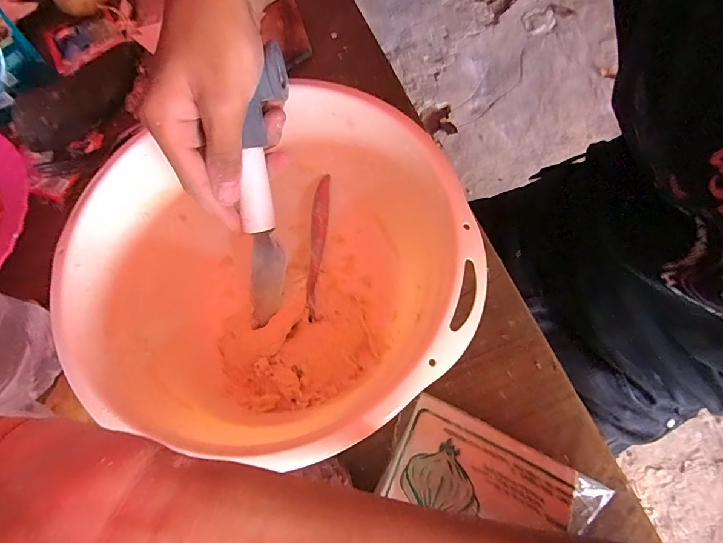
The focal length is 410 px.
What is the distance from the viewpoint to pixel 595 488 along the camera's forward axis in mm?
252

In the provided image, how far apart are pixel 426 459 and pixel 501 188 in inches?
40.74

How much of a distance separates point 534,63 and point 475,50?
0.206 metres

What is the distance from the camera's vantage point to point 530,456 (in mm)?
253

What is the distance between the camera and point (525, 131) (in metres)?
1.249

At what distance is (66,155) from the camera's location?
0.416m

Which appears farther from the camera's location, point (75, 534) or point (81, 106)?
point (81, 106)

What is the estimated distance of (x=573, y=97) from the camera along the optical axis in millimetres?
1281

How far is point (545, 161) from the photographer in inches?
45.77

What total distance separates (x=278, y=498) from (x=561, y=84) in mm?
1512

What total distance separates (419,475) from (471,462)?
0.106ft

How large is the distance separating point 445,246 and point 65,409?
26.9cm

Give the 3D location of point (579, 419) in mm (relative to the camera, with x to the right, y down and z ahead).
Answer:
(151, 102, 285)

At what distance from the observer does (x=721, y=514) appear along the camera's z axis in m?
0.863

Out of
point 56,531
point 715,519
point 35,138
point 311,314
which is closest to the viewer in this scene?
point 56,531

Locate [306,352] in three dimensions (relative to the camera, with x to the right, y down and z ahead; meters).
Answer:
(-0.039, 0.058, 0.295)

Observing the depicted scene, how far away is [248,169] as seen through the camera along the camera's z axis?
26.1cm

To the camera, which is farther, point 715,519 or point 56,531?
point 715,519

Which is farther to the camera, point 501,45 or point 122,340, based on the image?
point 501,45

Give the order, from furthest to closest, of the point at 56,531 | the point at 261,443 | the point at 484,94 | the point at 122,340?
the point at 484,94 > the point at 122,340 > the point at 261,443 > the point at 56,531

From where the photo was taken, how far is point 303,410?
0.278 m

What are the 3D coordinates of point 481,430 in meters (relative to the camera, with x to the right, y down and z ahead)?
(0.076, 0.101, 0.261)
